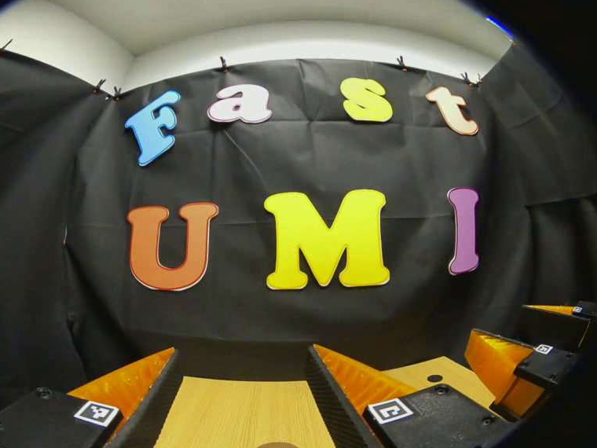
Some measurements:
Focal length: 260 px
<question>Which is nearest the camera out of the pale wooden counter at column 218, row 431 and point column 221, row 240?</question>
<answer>It's the pale wooden counter at column 218, row 431.</answer>
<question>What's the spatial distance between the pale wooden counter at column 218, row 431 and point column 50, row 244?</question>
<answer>Roughly 73.7 cm.</answer>
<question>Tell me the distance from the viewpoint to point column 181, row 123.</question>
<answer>I'd say 79.1 cm.</answer>
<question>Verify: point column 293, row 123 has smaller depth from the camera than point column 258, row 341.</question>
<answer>nope</answer>
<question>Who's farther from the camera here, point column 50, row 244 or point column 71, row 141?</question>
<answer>Farther: point column 71, row 141</answer>
